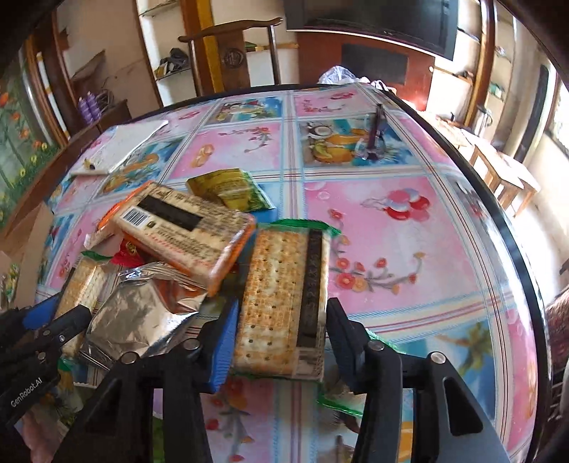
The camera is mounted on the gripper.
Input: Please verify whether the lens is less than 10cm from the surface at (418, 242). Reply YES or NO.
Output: NO
